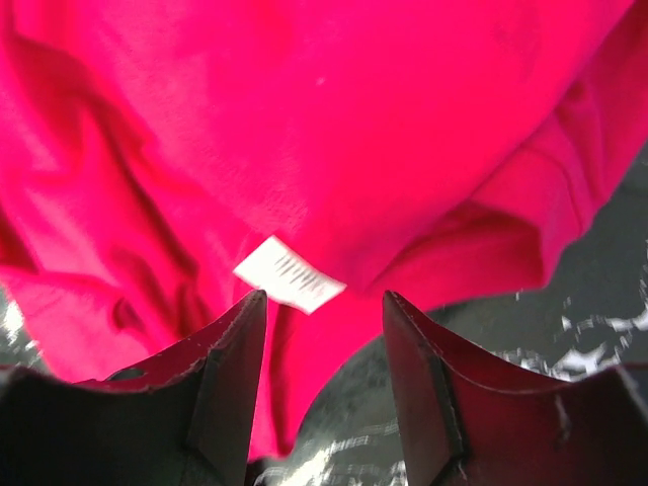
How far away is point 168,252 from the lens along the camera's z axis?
181mm

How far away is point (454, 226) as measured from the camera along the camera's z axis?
0.157 m

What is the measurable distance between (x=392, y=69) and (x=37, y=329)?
8.85 inches

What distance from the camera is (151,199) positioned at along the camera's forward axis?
0.574 feet

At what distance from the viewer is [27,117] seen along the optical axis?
15.9cm

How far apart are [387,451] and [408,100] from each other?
17.2cm

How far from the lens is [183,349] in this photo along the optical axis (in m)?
0.090

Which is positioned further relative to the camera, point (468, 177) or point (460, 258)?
point (460, 258)

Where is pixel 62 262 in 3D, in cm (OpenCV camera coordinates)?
(-12.6, 0.7, 18.6)

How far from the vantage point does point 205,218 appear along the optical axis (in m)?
0.166

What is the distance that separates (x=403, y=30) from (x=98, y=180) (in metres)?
0.140

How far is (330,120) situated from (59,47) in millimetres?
118

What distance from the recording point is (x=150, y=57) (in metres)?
0.144

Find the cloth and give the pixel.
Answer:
(304, 132)

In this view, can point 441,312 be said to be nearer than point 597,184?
No

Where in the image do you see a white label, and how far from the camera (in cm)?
(289, 273), 16.3 cm

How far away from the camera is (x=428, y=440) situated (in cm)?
8.4

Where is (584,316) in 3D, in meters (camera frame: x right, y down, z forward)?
(0.104, 0.028, 0.160)
